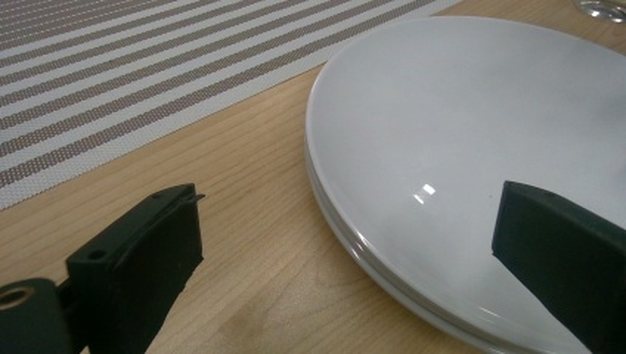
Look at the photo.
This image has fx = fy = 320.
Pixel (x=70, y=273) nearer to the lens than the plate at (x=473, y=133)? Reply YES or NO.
YES.
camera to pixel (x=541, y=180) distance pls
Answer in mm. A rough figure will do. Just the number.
161
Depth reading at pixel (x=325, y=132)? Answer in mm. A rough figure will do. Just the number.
156
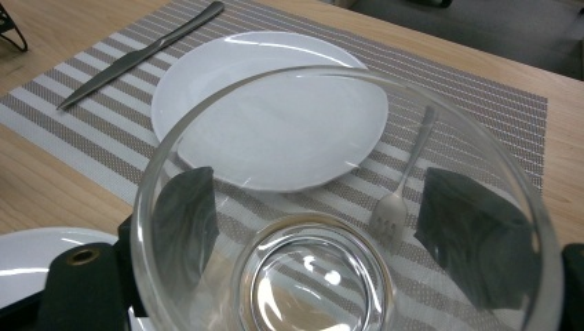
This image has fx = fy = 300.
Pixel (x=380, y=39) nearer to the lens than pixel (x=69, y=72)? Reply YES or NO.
NO.
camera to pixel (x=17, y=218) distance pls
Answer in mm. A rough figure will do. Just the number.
203
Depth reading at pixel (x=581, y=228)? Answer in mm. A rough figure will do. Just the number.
217
